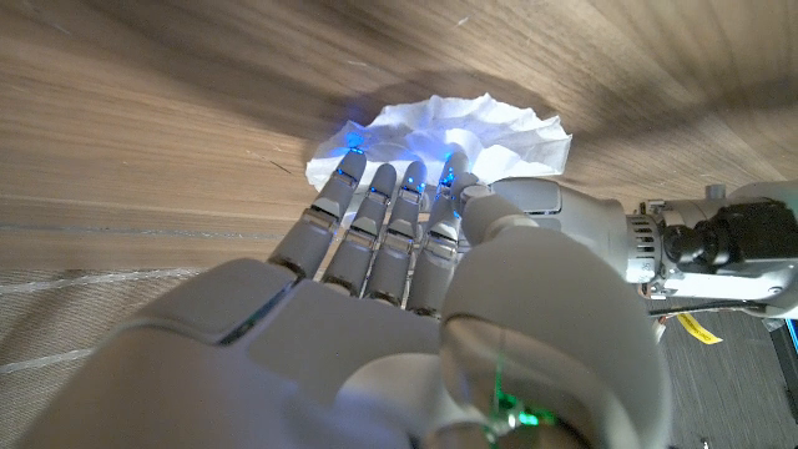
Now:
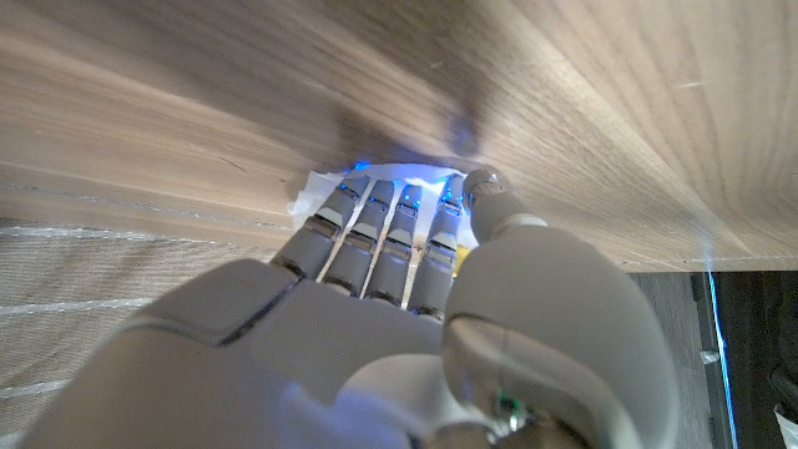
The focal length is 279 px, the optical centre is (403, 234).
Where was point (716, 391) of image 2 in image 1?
[789, 360]
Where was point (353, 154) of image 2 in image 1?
hidden
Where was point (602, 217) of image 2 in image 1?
[629, 167]
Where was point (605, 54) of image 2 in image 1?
out of view
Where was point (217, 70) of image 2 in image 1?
[278, 65]
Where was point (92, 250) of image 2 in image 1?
[147, 289]
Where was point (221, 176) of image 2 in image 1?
[268, 183]
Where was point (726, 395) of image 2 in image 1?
out of view
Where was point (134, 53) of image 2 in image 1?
[214, 61]
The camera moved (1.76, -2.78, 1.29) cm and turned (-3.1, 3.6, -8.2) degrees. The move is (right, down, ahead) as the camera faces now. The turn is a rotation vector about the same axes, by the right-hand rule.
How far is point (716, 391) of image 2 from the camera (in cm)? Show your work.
Same point in image 1: (789, 360)
Lens distortion: small, but non-square pixels can throw off triangulation
Depth by eye ≈ 141.1 cm
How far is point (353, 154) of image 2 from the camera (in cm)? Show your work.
Same point in image 1: hidden, so can't triangulate
Depth by eye ≈ 16.4 cm
